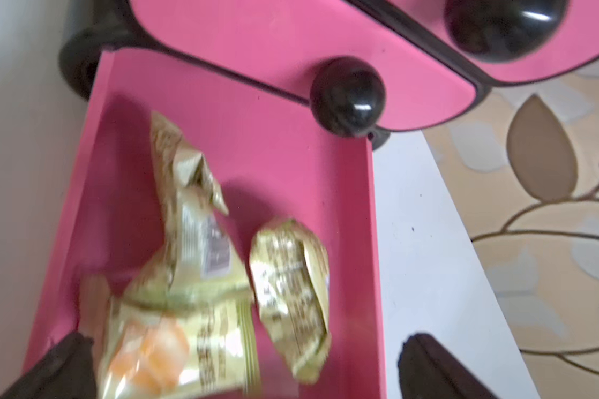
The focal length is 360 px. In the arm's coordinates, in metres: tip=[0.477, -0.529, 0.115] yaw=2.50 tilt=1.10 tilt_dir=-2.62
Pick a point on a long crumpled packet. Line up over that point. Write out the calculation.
Long crumpled packet: pixel (190, 217)
Spot straight below the gripper: (165, 351)
Error right in the picture ~ 0.002 m
Error up in the picture ~ 0.046 m
Picture right, in the arm's axes = (cos(yaw), sin(yaw)) = (cos(2.50), sin(2.50)) = (-0.801, 0.598)
Picture up, in the arm's axes = (-sin(yaw), cos(yaw)) = (-0.598, -0.801)
Move = error right * picture right + error up * picture up = 0.002 * (-0.801, 0.598) + 0.046 * (-0.598, -0.801) = (-0.029, -0.036) m
New position = tip + move = (0.477, -0.529) + (-0.029, -0.036) = (0.448, -0.565) m
Distance to move = sqrt((-0.029)**2 + (-0.036)**2) = 0.046 m
Already lined up (within 0.02 m)? 0.046 >= 0.02, so no
